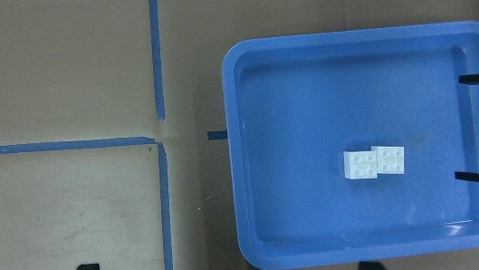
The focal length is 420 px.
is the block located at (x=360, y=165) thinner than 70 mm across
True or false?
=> true
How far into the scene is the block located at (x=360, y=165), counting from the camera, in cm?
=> 49.3 cm
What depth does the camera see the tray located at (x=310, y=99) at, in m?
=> 0.514 m
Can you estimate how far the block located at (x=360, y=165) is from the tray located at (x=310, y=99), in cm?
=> 9.8 cm
